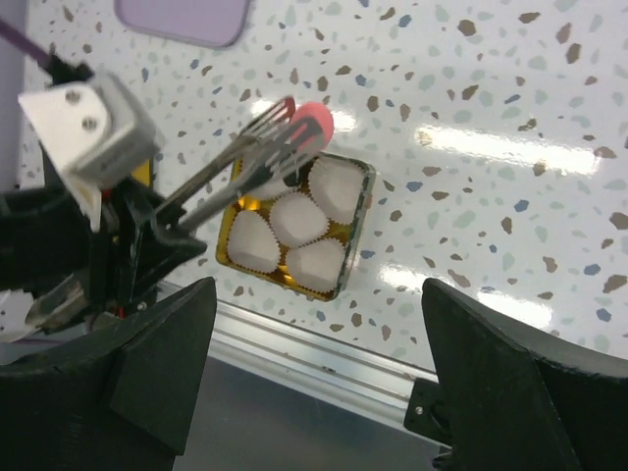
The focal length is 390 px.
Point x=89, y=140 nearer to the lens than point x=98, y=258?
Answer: Yes
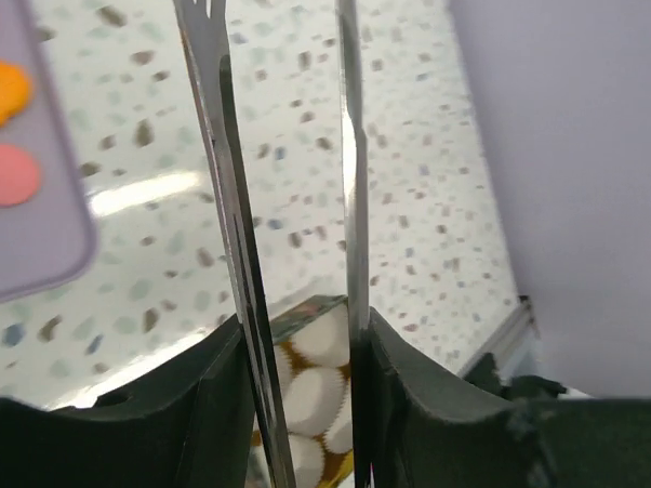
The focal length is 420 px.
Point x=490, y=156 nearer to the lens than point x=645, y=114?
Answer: No
